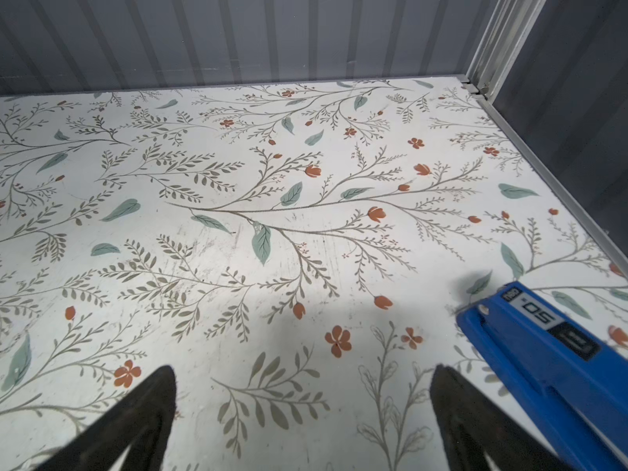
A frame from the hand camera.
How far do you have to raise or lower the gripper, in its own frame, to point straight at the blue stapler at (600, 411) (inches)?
1.1in down
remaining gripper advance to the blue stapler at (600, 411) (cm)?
0.8cm
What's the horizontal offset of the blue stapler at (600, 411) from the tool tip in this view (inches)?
5.0in right
